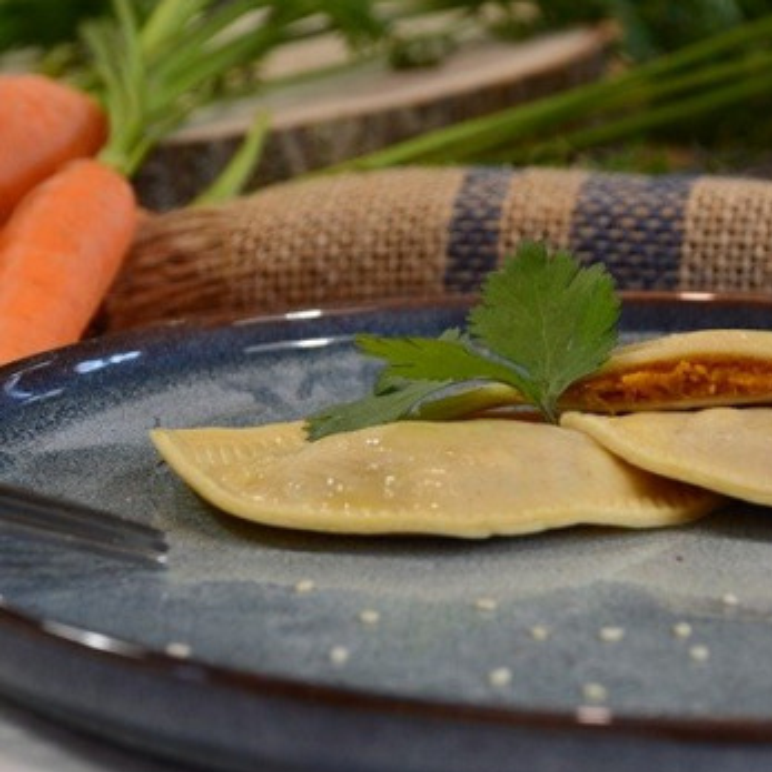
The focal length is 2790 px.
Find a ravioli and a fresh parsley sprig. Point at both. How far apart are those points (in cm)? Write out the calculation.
Ravioli: at (423, 477), depth ≈ 40.2 cm
Fresh parsley sprig: at (495, 348), depth ≈ 43.6 cm
Gap across the image ≈ 2.2 cm
Depth gap = 43.6 - 40.2 = 3.4 cm
Distance = √(gap across the image² + depth gap²) = √(2.2² + 3.4²) = 4.0 cm
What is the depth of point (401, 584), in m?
0.384
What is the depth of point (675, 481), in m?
0.414
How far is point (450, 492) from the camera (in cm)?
39.8
